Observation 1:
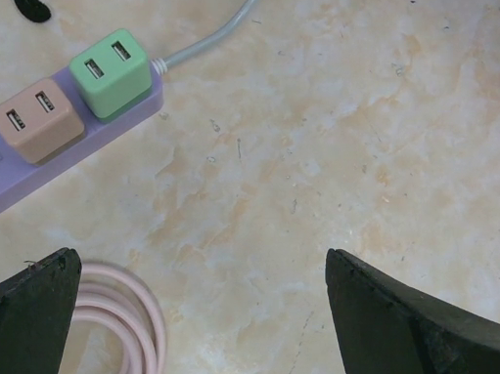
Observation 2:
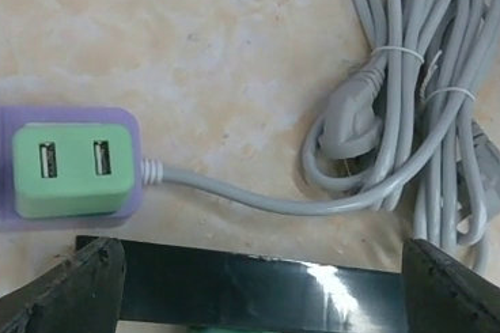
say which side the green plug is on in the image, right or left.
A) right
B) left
B)
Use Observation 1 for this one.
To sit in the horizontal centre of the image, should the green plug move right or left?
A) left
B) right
B)
